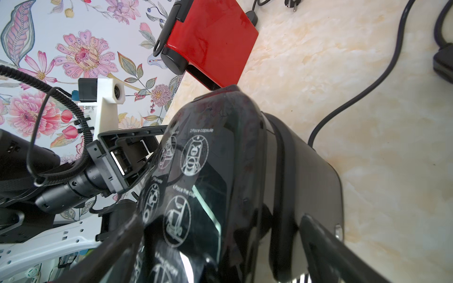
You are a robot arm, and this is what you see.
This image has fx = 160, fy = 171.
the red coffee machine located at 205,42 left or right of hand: left
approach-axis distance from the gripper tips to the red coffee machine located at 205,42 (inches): 13.6
